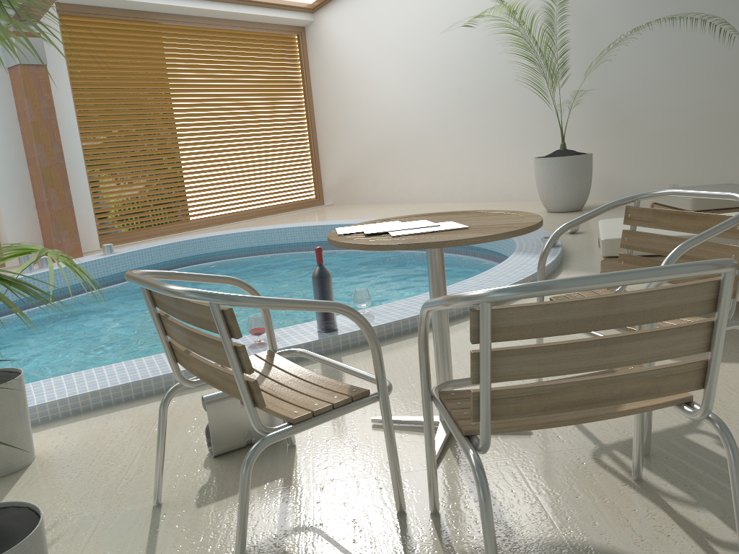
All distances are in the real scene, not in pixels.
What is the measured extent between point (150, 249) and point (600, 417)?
21.9 feet

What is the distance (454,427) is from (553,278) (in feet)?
9.98

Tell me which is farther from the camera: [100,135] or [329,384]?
[100,135]

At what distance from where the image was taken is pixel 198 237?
25.5 feet

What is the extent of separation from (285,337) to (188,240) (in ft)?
15.9

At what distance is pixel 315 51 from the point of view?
1074cm

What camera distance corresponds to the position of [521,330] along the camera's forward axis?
48.9 inches

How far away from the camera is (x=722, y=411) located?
217 centimetres

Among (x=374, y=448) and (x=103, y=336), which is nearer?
(x=374, y=448)

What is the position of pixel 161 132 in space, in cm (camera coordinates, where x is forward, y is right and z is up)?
(916, -298, 207)

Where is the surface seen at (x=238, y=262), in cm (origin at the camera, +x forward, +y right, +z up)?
(776, -159, 18)

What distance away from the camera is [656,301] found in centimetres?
126

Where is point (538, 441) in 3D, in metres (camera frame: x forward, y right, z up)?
(2.09, 0.55, -0.54)

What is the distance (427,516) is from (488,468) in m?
0.30

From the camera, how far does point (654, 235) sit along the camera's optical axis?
2325 mm

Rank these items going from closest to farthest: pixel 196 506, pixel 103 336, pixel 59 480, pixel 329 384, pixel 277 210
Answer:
1. pixel 329 384
2. pixel 196 506
3. pixel 59 480
4. pixel 103 336
5. pixel 277 210

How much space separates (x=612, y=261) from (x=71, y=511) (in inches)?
101

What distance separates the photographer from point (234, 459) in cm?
217

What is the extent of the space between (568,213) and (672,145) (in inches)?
60.0

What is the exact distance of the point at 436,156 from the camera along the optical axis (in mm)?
9647

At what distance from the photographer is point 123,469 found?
218 cm

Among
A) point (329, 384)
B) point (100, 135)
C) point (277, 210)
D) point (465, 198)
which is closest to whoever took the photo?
point (329, 384)

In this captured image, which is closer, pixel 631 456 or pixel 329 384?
pixel 329 384
